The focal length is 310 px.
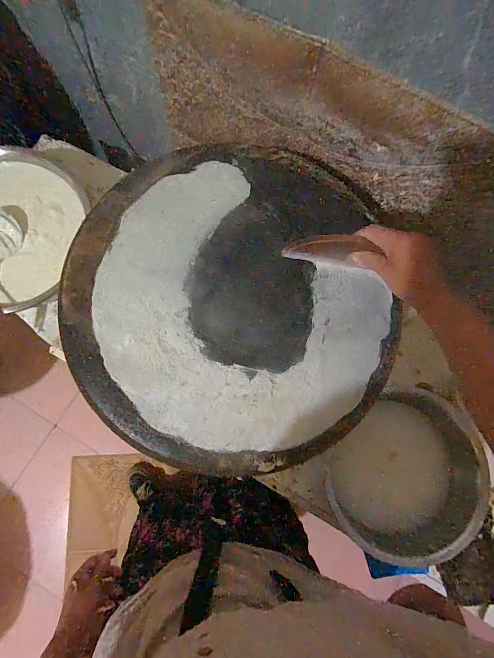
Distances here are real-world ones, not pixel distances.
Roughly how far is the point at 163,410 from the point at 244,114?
60.5 cm

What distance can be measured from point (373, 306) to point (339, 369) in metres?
0.124

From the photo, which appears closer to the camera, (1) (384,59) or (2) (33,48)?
(1) (384,59)

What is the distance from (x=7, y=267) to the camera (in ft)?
2.246

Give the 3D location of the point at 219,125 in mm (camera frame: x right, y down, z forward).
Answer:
(-63, -448, 706)

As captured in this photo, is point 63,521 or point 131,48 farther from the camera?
point 63,521

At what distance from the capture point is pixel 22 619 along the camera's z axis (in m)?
1.114

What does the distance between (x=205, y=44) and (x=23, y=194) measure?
0.504 m

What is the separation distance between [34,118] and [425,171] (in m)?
0.934

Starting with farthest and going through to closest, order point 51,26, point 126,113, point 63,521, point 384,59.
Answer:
point 63,521
point 126,113
point 51,26
point 384,59

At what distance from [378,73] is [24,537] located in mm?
1804

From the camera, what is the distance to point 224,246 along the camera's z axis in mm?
511

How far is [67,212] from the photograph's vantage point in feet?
2.366

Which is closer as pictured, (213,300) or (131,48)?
(213,300)

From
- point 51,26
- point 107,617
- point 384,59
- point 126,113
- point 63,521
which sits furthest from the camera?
point 63,521

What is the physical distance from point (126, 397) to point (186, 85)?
64.7cm

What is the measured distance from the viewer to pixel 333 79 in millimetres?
500

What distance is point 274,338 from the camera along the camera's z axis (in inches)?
19.13

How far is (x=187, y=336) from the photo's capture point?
476 mm

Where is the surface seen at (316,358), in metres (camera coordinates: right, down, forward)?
(0.109, 0.049, 0.491)

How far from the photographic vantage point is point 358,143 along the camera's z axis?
572 millimetres

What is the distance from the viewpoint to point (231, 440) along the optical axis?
46.0 cm

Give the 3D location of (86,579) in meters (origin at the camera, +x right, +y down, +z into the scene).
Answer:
(-0.263, 0.412, 0.486)
